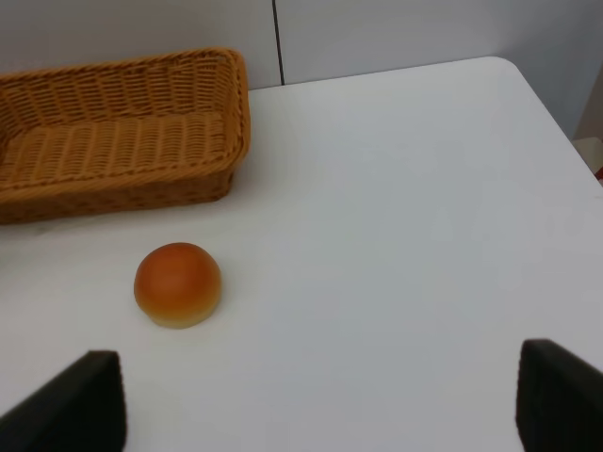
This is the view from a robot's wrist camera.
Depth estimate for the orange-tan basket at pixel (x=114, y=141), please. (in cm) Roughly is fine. Approximately 60 cm.
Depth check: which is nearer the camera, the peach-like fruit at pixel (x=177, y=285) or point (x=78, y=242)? The peach-like fruit at pixel (x=177, y=285).
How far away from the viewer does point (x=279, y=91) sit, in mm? Approximately 659 mm.
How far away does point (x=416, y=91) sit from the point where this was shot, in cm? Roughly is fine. Approximately 63 cm.
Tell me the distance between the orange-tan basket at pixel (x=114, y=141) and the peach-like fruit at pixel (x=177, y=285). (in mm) Approximately 250 mm.
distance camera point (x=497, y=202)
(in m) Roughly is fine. Approximately 0.51 m.
